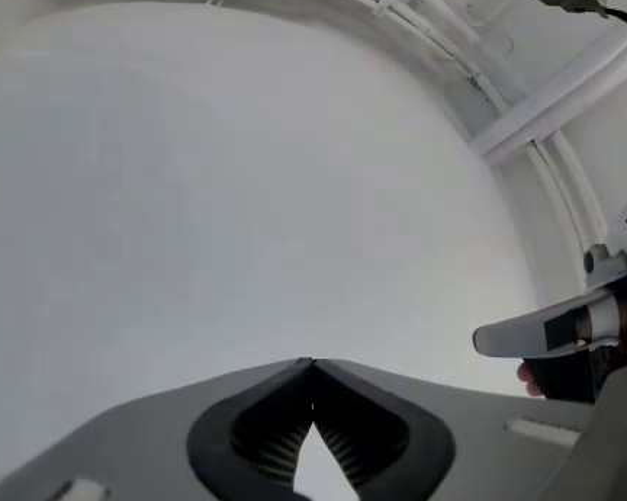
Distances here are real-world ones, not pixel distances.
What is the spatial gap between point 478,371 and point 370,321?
471 millimetres

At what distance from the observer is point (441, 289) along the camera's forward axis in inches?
22.32

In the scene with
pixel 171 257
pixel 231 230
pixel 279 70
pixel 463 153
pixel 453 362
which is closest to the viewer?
pixel 171 257

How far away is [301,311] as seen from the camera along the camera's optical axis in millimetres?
379

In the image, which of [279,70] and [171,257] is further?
[279,70]

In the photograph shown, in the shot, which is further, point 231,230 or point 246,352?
point 231,230

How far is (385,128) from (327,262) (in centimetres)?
60.8

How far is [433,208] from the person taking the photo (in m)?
0.681

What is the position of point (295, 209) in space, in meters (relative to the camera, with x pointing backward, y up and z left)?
(-0.446, 0.084, 0.037)

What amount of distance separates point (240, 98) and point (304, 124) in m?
0.185

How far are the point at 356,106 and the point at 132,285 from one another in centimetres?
83.7

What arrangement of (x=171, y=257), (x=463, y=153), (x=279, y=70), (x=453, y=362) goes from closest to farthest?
(x=171, y=257) → (x=453, y=362) → (x=279, y=70) → (x=463, y=153)

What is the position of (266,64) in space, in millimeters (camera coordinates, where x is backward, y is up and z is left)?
(-600, 624, 153)

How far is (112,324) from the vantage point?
0.244 meters

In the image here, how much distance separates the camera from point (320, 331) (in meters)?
0.381

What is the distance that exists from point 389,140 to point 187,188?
2.200 feet

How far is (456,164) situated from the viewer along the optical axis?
0.929 m

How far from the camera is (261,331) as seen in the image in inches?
13.34

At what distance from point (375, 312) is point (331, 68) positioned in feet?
3.077

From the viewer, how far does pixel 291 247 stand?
0.413 m

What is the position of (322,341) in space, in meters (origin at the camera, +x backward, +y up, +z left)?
(-0.377, -0.165, -0.018)

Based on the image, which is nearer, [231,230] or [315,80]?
[231,230]

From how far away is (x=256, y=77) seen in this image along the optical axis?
21.79 inches
